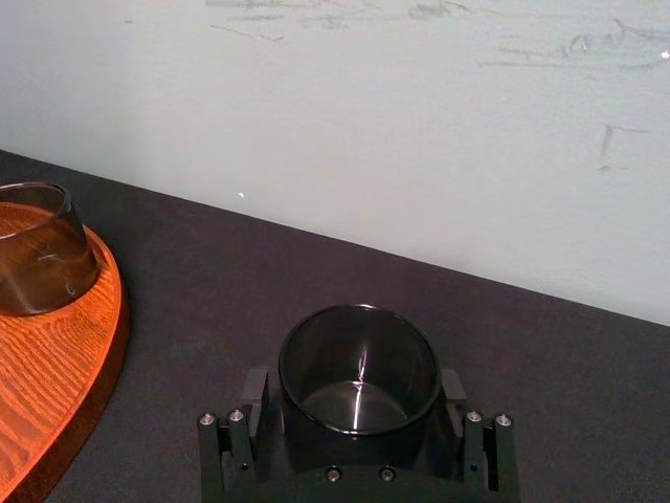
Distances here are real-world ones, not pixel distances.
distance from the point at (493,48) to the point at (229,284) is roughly 230 mm
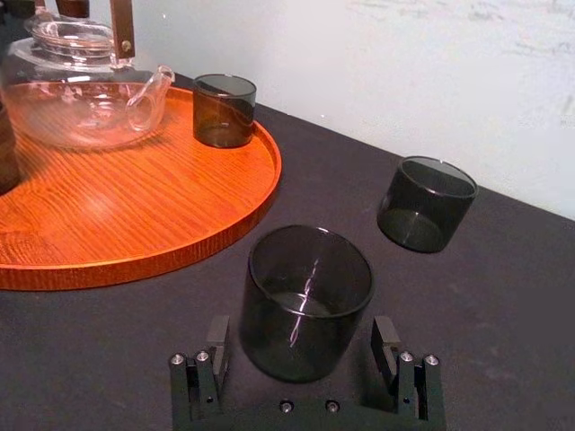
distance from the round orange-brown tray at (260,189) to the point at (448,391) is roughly 218 mm
